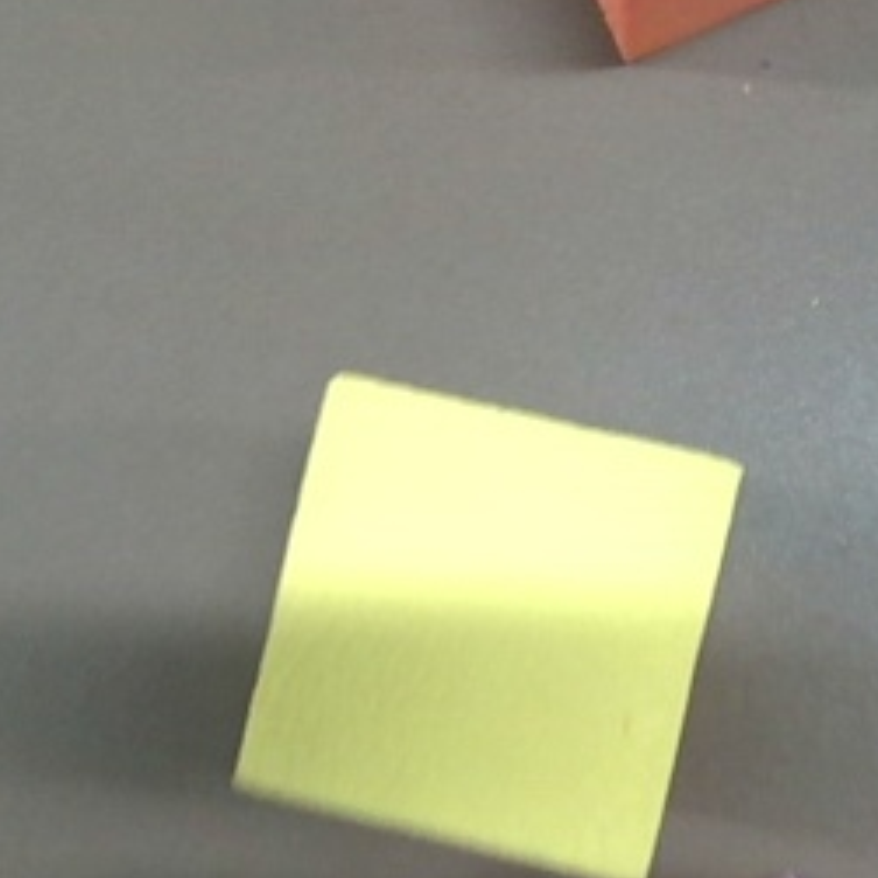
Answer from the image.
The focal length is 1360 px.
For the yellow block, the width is 5.9 centimeters.
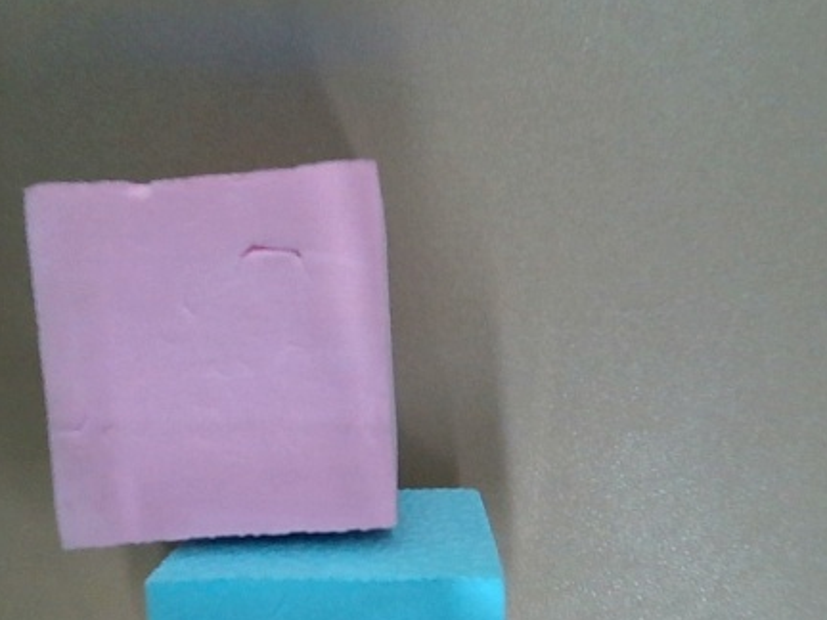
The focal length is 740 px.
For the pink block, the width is 5.9 centimeters.
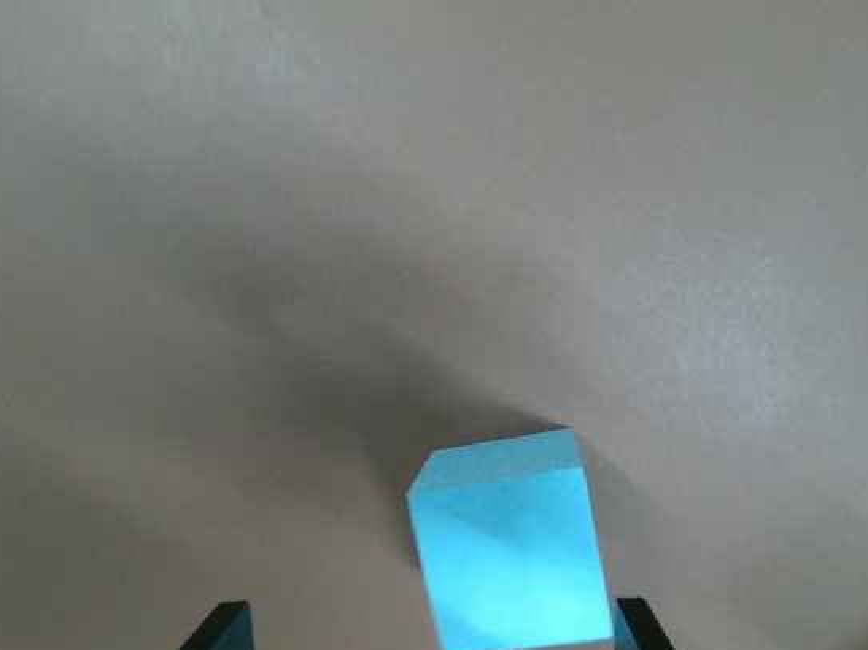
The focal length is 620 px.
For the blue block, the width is 5.8 centimeters.
